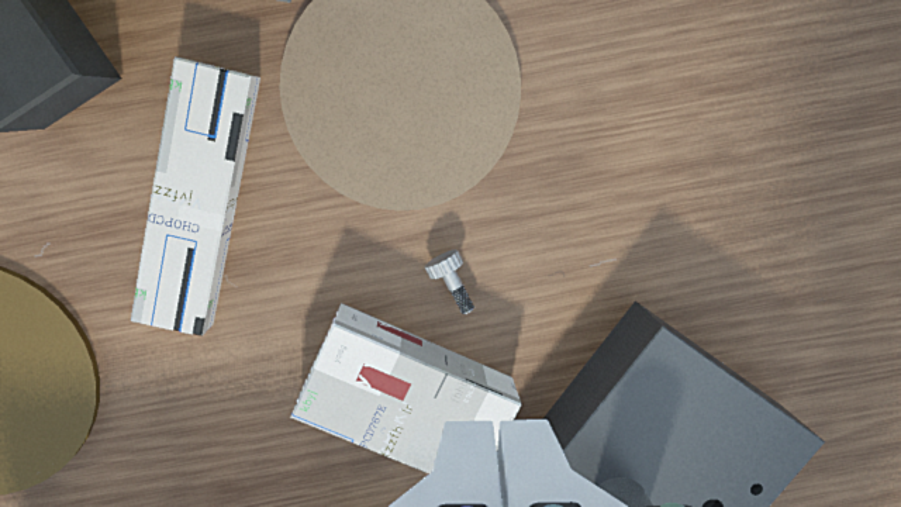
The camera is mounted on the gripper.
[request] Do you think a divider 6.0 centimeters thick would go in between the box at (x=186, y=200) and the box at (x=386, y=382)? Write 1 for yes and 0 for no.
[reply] 0
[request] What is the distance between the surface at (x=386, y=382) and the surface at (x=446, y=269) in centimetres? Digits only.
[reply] 4.7
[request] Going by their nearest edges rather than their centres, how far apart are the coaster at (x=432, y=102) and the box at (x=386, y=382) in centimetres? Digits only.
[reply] 4.1
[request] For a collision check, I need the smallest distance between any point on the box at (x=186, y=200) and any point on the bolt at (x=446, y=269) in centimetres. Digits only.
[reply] 7.6
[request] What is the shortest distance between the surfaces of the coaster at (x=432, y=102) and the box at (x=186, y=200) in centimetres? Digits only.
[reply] 0.8
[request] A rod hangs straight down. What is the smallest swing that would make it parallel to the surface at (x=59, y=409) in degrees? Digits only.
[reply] 90
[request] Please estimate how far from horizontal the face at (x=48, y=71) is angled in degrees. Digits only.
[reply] 0
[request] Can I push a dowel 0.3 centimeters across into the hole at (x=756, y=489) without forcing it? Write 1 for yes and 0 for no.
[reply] 1
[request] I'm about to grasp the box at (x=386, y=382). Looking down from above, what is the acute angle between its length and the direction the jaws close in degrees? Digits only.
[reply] 25
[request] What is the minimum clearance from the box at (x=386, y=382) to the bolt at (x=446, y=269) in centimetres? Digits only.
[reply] 1.8
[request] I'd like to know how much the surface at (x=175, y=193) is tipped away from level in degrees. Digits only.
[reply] 0
